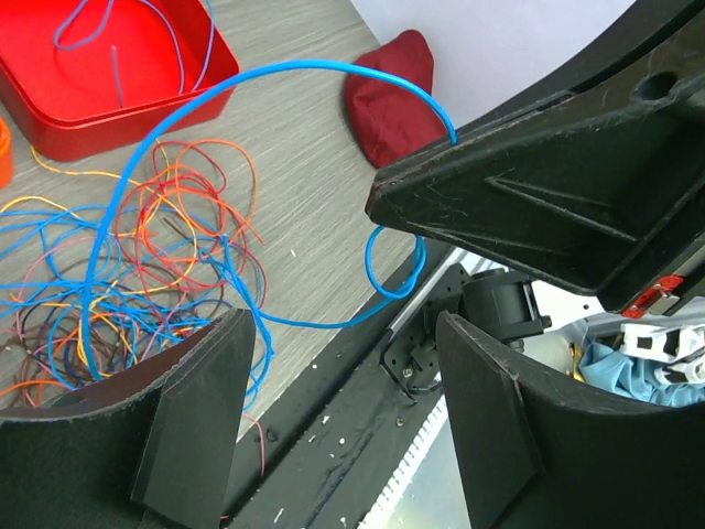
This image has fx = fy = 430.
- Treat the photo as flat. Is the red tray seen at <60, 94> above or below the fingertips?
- above
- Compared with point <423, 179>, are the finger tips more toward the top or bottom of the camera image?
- bottom
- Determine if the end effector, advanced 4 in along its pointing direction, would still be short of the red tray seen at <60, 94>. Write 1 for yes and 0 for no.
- 1
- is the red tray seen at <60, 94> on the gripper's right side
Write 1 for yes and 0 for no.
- 0
